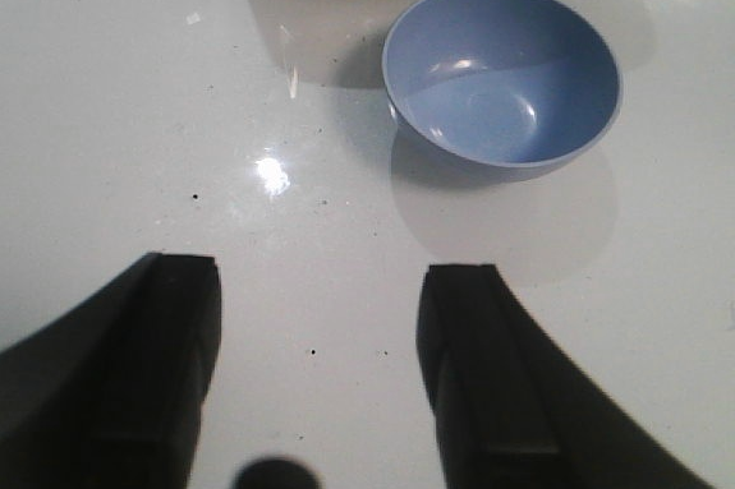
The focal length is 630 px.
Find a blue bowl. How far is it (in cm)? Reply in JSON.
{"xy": [500, 77], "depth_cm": 41.7}
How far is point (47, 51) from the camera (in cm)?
43.9
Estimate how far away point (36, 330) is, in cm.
33.6
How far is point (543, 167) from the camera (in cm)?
32.8
